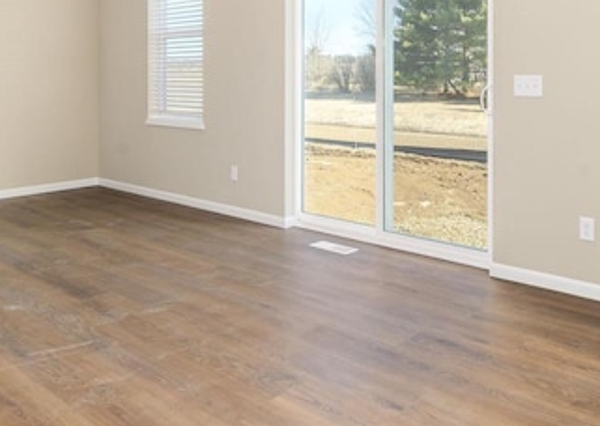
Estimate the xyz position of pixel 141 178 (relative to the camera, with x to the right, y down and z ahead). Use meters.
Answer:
(-1.51, -0.36, 6.60)

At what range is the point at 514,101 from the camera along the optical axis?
338 centimetres

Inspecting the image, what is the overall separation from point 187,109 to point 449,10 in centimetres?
289

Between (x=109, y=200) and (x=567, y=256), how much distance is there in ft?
14.6

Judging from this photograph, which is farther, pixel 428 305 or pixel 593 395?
pixel 428 305

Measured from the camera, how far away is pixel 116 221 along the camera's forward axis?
5.47m

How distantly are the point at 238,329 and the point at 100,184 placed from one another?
15.1 feet

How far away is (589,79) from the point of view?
9.89 feet

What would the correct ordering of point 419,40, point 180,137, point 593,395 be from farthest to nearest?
point 180,137 → point 419,40 → point 593,395

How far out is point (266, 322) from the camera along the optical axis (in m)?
3.15

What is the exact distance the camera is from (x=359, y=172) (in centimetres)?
455

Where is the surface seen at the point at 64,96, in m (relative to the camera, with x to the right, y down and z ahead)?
(-2.34, -1.21, 6.90)

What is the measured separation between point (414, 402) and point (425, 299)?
1.07 meters

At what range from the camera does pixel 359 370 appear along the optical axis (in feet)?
8.48

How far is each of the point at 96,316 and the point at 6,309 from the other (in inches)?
19.4

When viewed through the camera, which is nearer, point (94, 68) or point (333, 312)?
point (333, 312)

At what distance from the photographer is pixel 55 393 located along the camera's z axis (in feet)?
8.45

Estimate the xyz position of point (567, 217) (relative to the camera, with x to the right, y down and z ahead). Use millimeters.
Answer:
(1412, 33, 3232)

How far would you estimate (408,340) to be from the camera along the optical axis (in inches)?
112

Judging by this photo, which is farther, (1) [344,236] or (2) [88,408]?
(1) [344,236]

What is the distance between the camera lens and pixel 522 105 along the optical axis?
3347 mm

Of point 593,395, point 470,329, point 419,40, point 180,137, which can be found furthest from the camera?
point 180,137

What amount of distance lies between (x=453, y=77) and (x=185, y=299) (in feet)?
6.55
